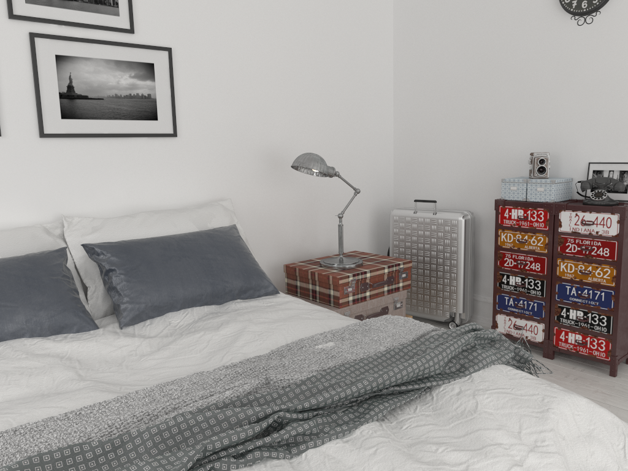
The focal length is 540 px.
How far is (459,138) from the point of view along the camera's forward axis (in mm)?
3858

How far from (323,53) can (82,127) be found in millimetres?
1739

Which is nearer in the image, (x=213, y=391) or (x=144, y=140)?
(x=213, y=391)

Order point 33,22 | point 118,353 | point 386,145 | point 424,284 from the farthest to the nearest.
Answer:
point 386,145 → point 424,284 → point 33,22 → point 118,353

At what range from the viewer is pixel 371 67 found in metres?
4.07

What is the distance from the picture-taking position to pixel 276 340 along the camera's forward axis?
2047 millimetres

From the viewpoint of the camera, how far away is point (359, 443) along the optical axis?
1392 millimetres

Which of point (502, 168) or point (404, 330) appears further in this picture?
point (502, 168)

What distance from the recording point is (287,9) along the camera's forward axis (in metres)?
3.51

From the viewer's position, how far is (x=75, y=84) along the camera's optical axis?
271 cm

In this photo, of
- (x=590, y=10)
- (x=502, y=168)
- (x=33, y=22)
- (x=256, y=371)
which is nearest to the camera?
(x=256, y=371)

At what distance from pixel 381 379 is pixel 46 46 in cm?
223

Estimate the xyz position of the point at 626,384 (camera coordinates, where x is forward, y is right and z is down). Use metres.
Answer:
(2.88, 1.66, 0.79)

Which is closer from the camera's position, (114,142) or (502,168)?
(114,142)

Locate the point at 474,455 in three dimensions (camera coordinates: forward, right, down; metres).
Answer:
(1.35, 0.40, 0.55)

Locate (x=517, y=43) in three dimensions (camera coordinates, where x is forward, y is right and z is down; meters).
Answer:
(3.45, 1.29, -1.22)

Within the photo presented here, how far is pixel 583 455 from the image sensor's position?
150 cm

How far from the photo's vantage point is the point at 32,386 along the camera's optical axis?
1771mm

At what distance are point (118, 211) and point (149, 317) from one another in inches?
32.2

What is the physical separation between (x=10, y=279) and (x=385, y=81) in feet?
9.89

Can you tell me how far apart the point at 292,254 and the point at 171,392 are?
7.17ft

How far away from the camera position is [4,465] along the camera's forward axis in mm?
1254

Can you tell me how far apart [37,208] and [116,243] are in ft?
1.62
